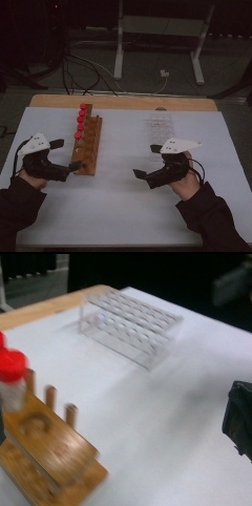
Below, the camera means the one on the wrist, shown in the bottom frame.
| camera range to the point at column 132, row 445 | 263 mm |
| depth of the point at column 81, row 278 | 1491 mm |
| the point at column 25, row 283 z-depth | 2122 mm |
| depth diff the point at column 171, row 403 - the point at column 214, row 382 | -61 mm |
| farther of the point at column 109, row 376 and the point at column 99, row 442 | The point at column 109, row 376 |
